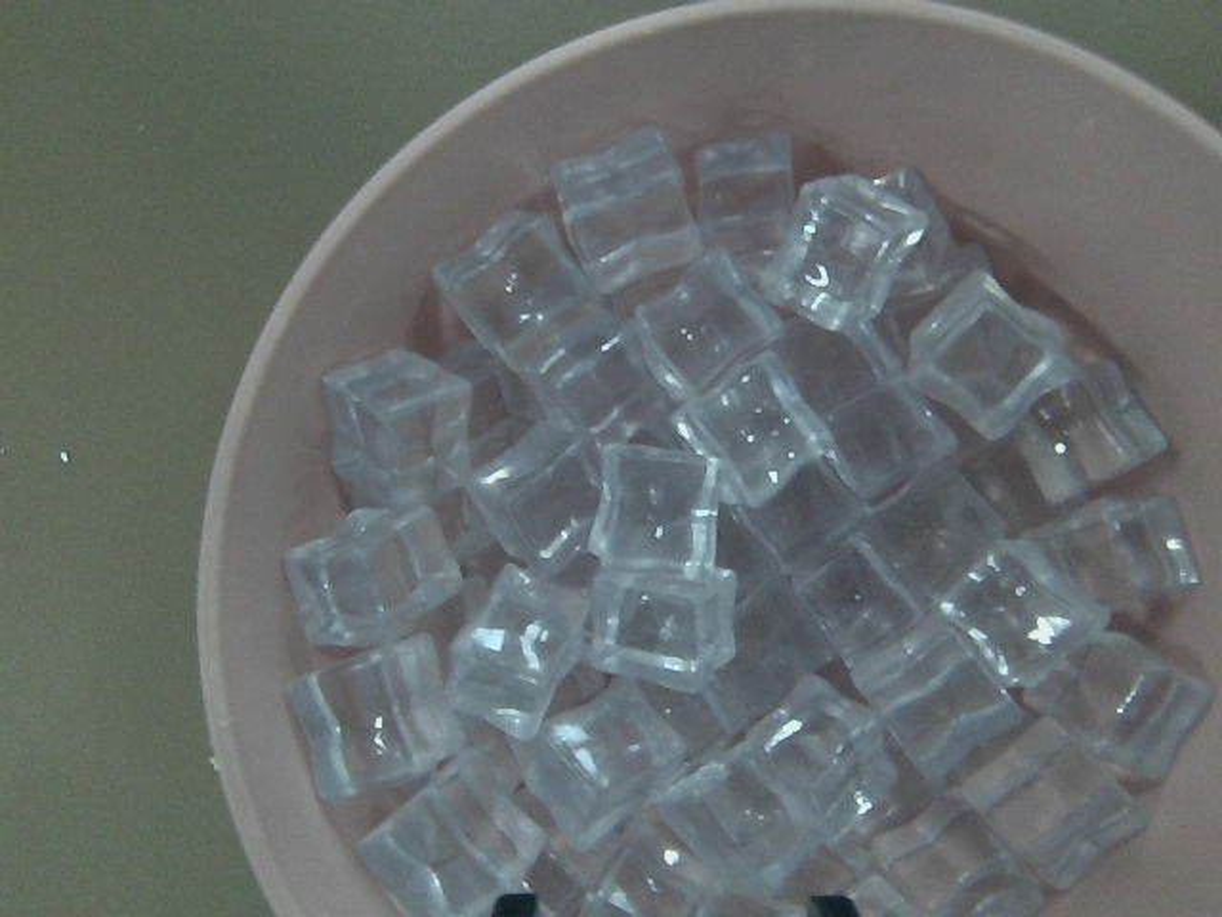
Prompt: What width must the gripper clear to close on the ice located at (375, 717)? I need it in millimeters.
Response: 25mm.

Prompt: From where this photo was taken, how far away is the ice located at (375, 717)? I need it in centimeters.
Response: 16.0cm.

